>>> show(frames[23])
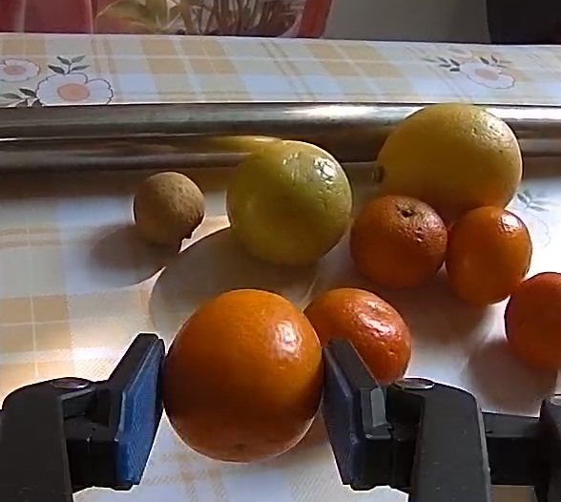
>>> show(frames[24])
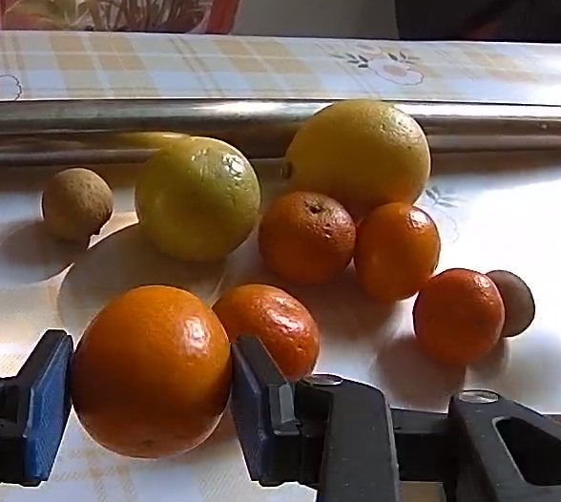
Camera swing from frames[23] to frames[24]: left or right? right
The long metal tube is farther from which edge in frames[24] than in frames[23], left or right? right
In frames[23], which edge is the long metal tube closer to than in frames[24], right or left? right
